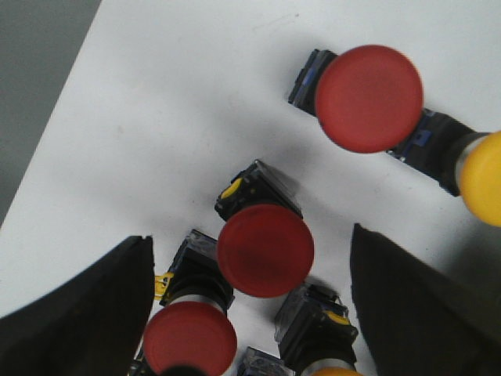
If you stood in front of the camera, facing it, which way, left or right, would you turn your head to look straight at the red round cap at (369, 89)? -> Left
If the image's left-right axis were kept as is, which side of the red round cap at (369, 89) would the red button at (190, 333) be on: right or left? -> Left
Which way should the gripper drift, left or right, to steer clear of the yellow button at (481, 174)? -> Left
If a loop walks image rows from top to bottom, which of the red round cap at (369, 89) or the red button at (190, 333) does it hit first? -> The red round cap
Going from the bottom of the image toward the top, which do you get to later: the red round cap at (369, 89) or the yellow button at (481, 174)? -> The red round cap
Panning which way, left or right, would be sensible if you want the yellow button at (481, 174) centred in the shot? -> Right
